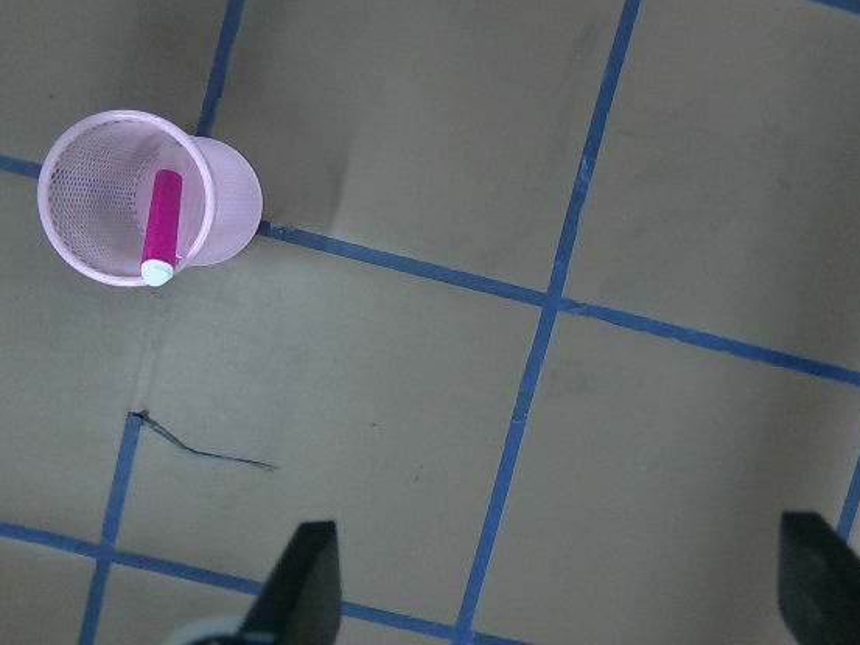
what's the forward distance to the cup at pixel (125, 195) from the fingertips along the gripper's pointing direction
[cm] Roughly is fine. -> Approx. 30 centimetres
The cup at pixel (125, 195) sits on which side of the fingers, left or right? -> Left
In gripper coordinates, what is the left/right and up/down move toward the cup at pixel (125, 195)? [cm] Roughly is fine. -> 25 centimetres to the left / 7 centimetres up
